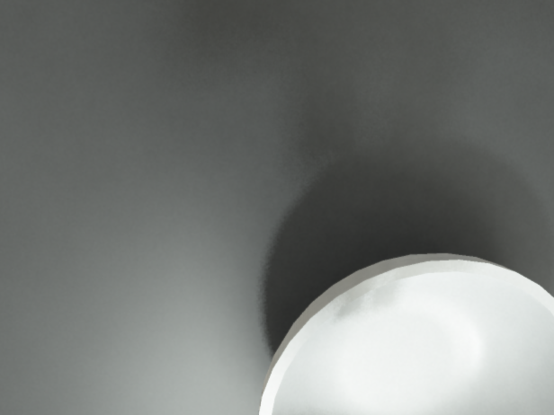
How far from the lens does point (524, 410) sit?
0.152 metres

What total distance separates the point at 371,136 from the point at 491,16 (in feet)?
0.145

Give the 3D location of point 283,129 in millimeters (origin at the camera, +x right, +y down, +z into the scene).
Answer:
(2, -21, 139)

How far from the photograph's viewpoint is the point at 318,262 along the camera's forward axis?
0.494 feet

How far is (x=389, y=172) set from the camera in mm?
145

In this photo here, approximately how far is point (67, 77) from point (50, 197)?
0.101 ft

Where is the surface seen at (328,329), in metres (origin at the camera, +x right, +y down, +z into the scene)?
(0.015, 0.035, 0.150)

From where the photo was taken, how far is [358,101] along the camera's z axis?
0.139 metres

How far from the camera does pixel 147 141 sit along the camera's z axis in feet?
0.448

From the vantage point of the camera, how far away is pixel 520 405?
153 mm

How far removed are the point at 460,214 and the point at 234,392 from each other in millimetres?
86

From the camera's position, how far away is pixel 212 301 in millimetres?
151

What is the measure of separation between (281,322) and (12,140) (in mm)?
86

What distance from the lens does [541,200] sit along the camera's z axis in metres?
0.152
